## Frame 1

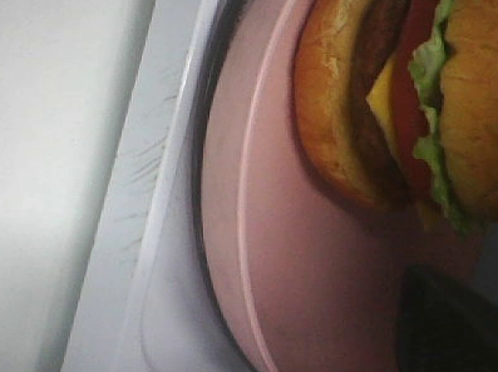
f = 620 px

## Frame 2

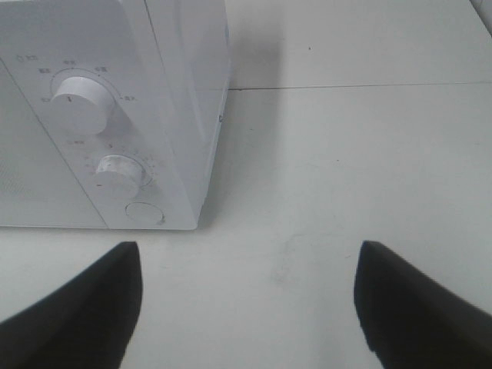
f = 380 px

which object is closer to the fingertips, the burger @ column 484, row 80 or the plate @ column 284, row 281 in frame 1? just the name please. the burger
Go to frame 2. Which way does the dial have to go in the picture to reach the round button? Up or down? up
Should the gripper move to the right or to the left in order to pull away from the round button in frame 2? right
